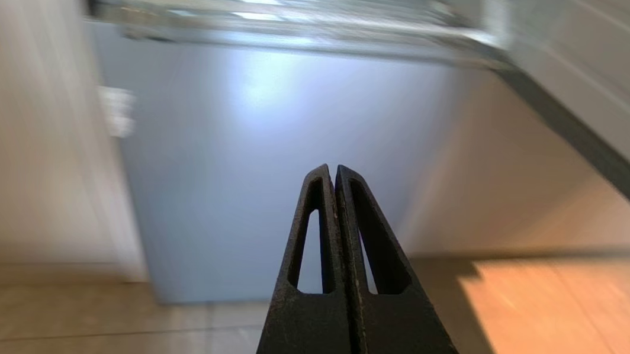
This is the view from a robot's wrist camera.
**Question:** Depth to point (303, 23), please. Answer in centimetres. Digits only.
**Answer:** 56.2

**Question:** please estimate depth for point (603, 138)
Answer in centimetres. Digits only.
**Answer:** 41.5

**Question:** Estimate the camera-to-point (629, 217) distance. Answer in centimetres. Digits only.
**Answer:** 123.7

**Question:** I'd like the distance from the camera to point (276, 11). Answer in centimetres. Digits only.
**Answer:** 56.1

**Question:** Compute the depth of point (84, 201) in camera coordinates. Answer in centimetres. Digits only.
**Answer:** 82.9

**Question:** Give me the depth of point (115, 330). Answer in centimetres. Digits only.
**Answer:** 96.9

